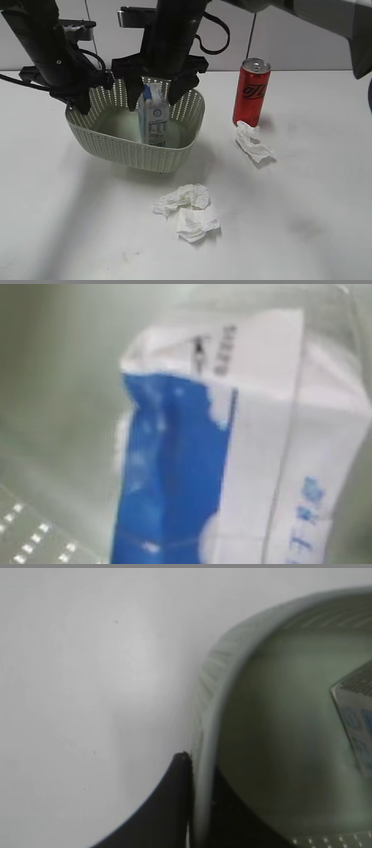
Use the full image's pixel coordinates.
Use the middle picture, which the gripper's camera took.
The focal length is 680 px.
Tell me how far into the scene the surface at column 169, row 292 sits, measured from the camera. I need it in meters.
It's 0.252 meters away.
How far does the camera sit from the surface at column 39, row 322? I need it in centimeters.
26.6 centimeters or so.
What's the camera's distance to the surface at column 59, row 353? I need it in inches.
Roughly 10.5 inches.
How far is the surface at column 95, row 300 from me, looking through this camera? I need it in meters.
Roughly 0.259 meters.
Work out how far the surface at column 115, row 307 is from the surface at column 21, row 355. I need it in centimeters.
It comes to 4.4 centimeters.
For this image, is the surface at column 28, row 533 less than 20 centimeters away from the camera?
no
